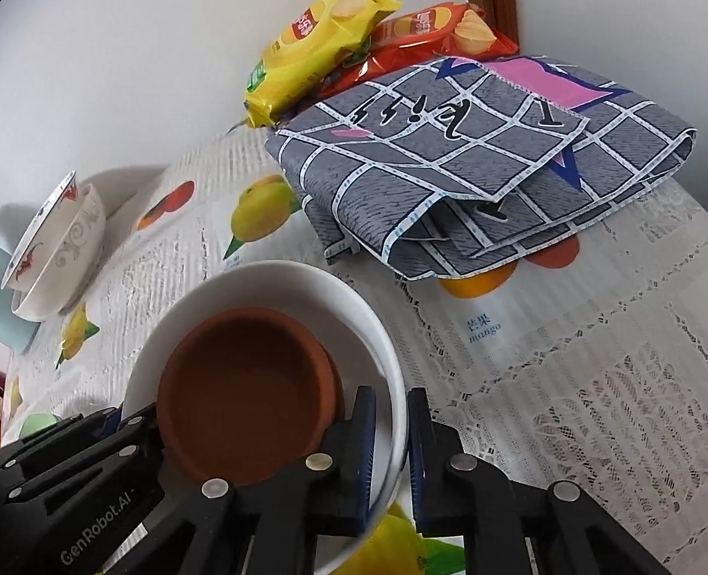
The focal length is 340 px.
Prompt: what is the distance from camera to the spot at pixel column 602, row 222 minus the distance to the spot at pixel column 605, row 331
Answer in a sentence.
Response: I'd say 2.9 cm.

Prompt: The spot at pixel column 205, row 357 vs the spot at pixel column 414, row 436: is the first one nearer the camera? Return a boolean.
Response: false

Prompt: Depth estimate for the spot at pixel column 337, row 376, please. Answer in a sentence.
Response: The depth is 11.6 cm.

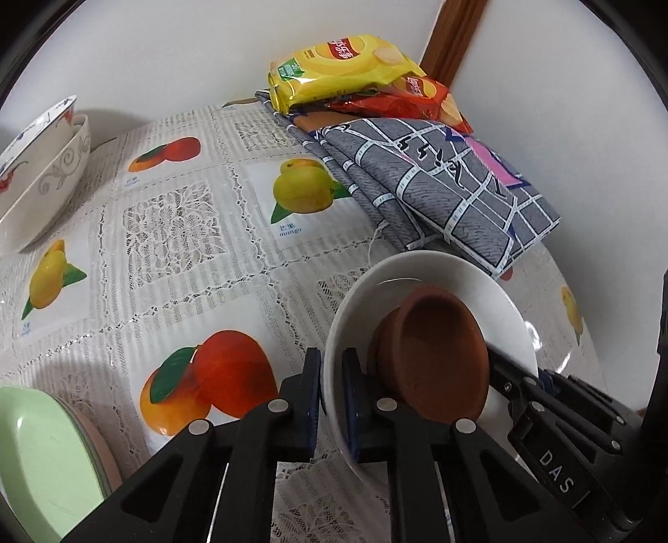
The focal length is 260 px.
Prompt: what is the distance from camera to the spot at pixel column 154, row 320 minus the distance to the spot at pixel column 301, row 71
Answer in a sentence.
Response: I'd say -7.6 cm.

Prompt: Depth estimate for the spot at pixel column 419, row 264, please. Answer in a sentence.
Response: The depth is 12.4 cm.

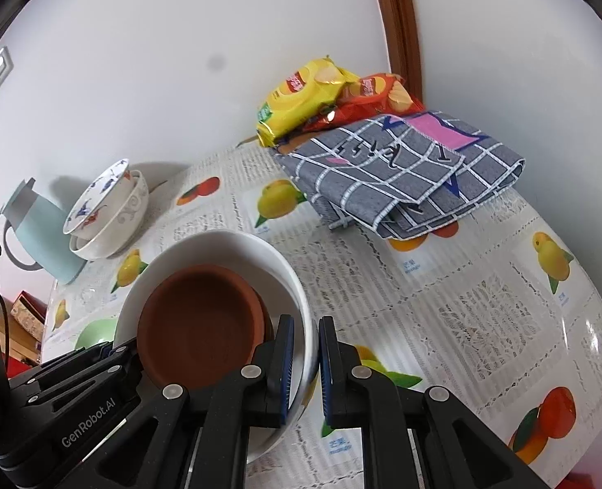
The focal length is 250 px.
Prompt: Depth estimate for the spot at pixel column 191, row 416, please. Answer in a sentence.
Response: The depth is 5.9 cm.

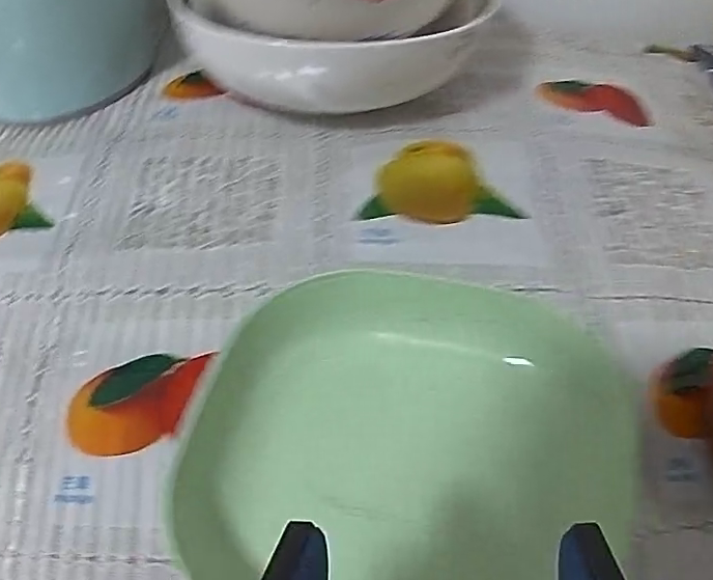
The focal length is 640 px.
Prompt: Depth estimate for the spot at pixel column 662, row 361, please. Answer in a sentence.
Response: The depth is 26.6 cm.

